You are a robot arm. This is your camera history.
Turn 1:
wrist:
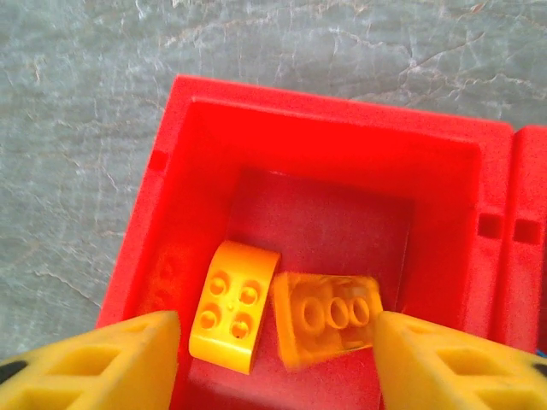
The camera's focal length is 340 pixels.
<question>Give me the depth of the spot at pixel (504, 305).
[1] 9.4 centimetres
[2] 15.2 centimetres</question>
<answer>1</answer>
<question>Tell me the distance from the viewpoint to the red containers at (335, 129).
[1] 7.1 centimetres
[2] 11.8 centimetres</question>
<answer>2</answer>
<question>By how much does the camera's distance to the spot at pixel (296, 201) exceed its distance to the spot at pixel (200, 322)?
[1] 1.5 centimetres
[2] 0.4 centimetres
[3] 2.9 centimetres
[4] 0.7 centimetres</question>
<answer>3</answer>
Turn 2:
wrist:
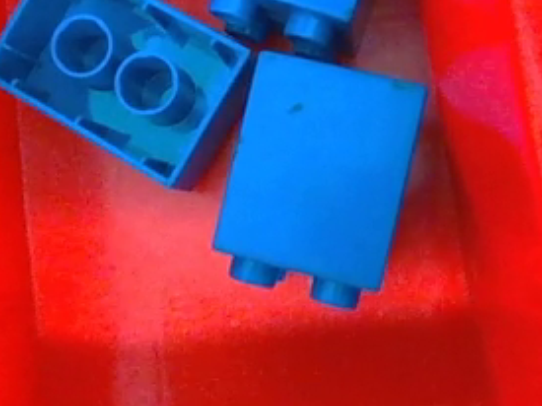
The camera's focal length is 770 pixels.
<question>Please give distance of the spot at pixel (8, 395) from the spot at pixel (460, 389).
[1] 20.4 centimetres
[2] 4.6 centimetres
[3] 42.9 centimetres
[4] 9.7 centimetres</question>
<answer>4</answer>
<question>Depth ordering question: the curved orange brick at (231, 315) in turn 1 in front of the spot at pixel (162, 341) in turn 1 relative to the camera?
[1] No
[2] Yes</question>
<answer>1</answer>
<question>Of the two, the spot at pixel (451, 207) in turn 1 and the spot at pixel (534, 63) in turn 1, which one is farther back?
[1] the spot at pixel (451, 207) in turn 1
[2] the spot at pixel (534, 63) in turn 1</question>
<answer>2</answer>
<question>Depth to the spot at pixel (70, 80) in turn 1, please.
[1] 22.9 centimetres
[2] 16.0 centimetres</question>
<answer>1</answer>
